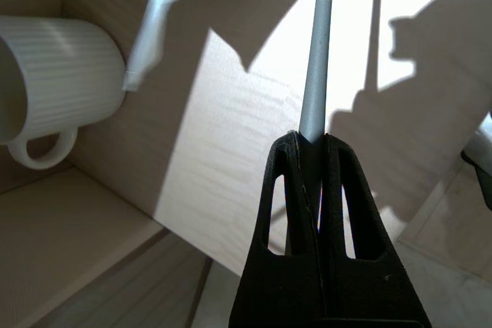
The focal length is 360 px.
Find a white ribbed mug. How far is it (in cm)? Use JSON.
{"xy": [28, 87], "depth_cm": 23.6}
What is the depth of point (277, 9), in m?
0.26
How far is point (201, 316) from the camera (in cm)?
161.9
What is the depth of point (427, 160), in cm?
25.1
